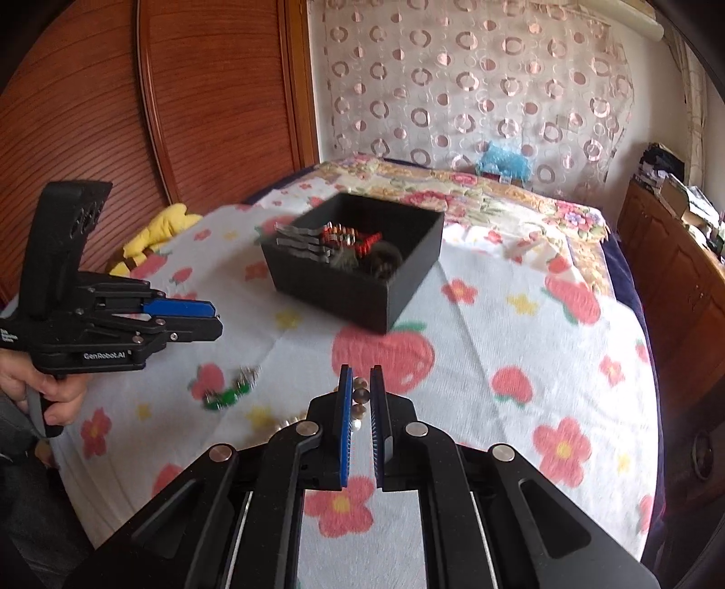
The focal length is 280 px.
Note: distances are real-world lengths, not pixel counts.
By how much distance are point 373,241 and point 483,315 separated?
0.122m

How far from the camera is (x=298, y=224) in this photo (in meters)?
0.267

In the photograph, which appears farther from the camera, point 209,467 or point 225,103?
point 225,103

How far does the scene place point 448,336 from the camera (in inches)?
8.68

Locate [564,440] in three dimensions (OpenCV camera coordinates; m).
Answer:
(0.146, 0.097, 0.143)

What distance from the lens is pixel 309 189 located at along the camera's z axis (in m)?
1.043

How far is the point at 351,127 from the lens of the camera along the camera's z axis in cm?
190.3

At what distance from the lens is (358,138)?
195.5cm

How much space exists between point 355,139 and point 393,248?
214.8 centimetres

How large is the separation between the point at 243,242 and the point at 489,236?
2.510 feet

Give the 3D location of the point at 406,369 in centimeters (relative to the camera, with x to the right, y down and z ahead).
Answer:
(3.3, 4.8, 20.2)

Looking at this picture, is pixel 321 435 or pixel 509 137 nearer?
pixel 321 435

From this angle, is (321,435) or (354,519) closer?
(321,435)

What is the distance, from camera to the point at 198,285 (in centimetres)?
29.2

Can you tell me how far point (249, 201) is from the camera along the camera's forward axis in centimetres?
99.8

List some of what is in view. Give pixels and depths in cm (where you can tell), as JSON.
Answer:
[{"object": "yellow plush toy", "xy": [154, 236], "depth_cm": 53.6}, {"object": "pearl necklace", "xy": [359, 399]}]

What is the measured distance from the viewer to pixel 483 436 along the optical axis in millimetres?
158

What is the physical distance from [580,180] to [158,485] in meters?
2.257
